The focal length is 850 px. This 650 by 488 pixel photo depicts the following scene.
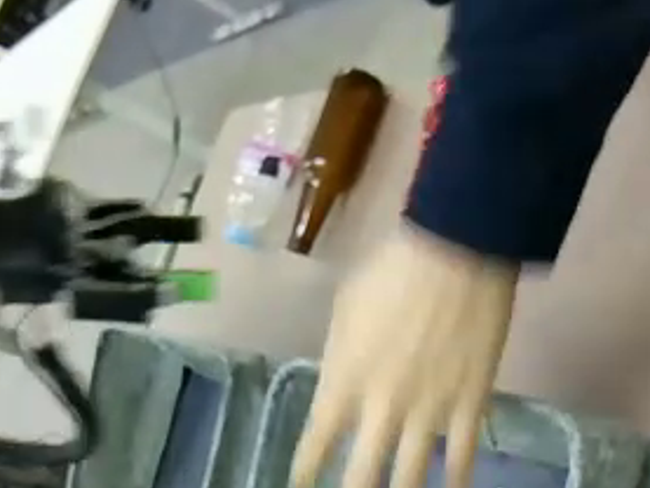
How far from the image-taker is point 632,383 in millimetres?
516

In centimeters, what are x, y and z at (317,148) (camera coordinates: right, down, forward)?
(-0.6, -9.1, 81.4)

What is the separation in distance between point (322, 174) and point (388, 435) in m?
0.437

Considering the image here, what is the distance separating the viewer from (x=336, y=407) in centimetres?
41.0

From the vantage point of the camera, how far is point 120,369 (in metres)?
0.874

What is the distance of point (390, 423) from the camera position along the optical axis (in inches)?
15.59

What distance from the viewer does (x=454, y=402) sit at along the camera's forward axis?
0.393 m

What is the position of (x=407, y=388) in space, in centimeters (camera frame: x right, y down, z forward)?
(3.9, 6.7, 39.3)

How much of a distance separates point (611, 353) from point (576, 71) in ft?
0.794

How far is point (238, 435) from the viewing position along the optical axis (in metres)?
0.660

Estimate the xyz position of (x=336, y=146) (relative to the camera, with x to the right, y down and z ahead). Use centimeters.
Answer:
(1.2, -9.3, 80.7)

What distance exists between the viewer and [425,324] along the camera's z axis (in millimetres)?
390

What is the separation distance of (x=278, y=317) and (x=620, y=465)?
460 mm

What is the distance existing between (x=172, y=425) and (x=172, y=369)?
0.060m

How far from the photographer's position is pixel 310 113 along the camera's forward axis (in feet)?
2.877

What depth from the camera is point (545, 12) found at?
0.358m
